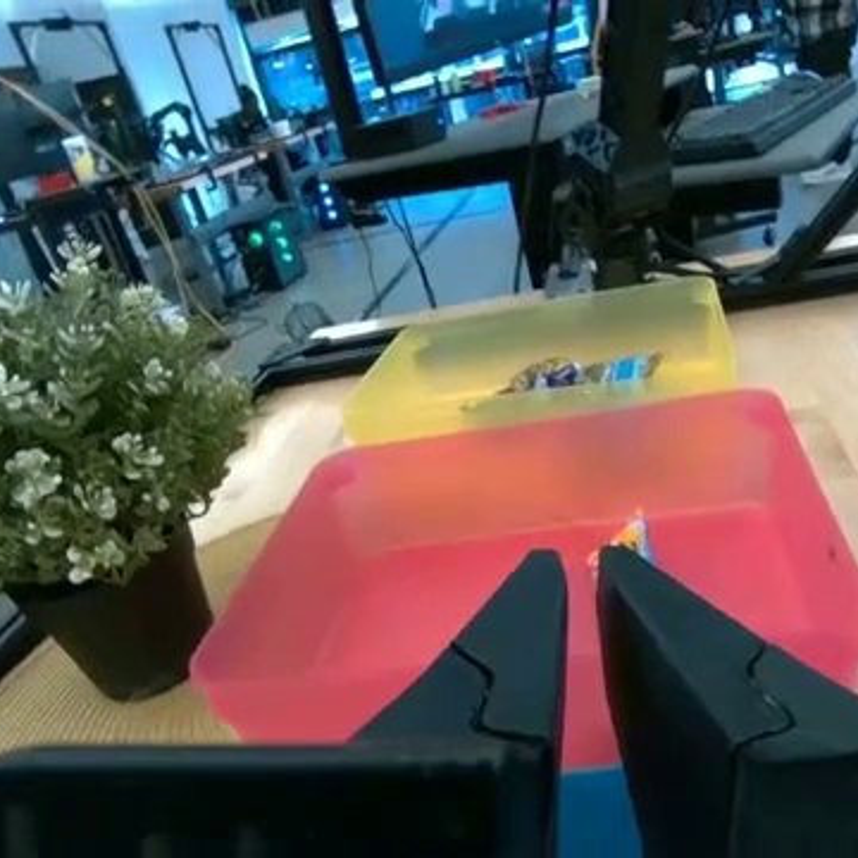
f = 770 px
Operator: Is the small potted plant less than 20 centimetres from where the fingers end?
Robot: No
